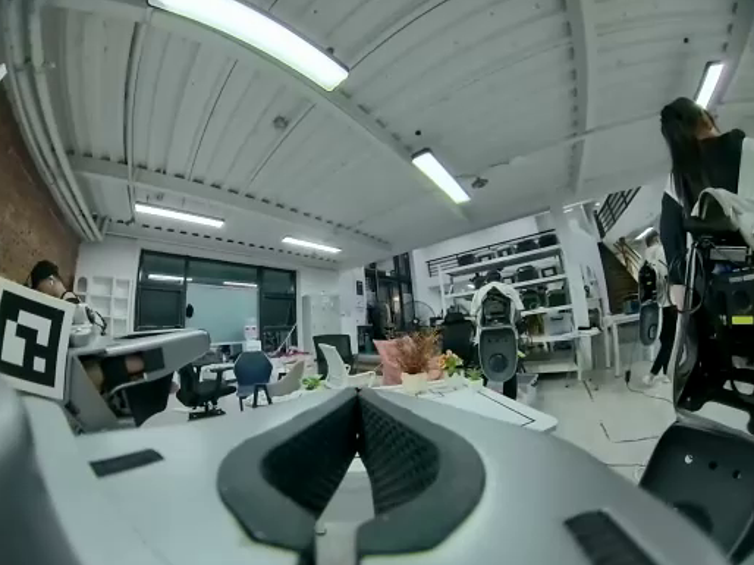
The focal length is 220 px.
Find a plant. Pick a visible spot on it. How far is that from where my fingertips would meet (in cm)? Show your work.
Where the fingertips would meet: pixel (344, 383), depth ~ 10.7 cm
Plant: pixel (415, 350), depth ~ 81.2 cm
Forward = object depth - fingertip depth = 81.2 - 10.7 = 70.5 cm
Right of the fingertips ~ 22.8 cm
Down from the fingertips ~ 21.6 cm
Total distance = sqrt(forward**2 + right**2 + down**2) = sqrt(70.5**2 + 22.8**2 + 21.6**2) = 77.2 cm
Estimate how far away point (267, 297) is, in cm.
488.3
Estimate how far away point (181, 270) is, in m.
3.711
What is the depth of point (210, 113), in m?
1.416
